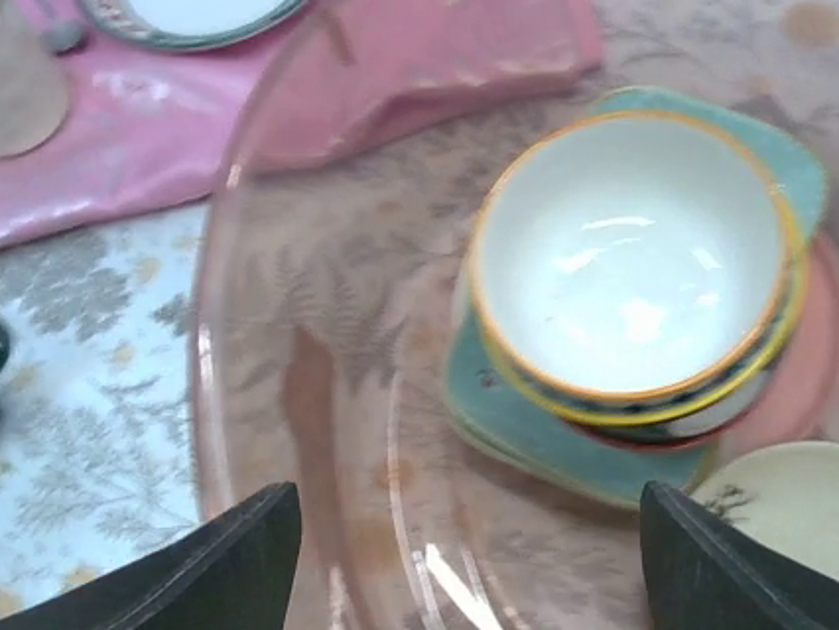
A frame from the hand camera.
<question>How far should the hand move laterally to line up with the yellow-rimmed bowl seen at (629,256), in inches?</question>
<answer>Probably 2.3 inches right.</answer>
<question>Tell me the distance from the viewpoint to the yellow-rimmed bowl seen at (629,256). Give it in inches.</question>
<answer>11.4 inches from the camera.</answer>
